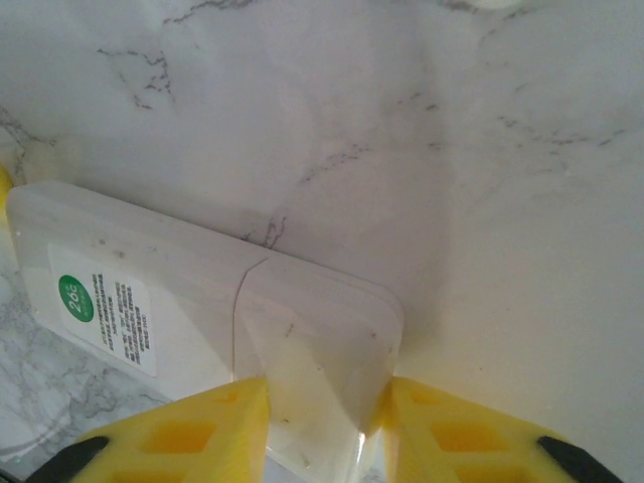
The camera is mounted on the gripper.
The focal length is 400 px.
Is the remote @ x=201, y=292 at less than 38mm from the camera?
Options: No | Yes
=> No
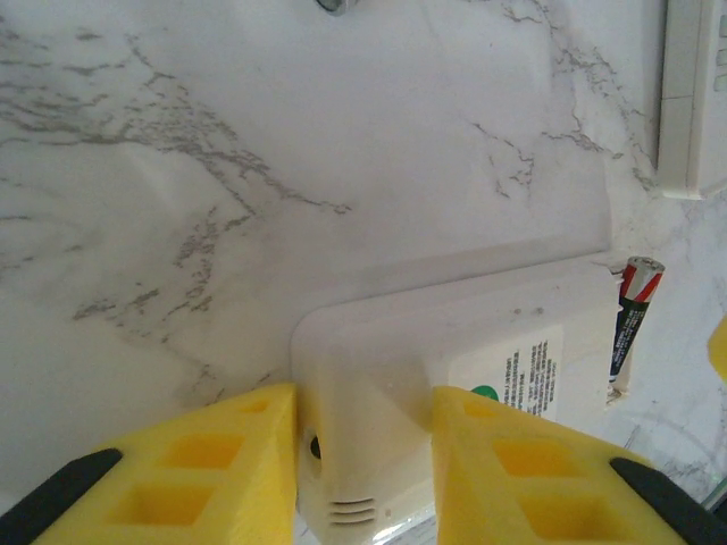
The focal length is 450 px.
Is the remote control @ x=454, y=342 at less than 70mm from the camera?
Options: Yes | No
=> No
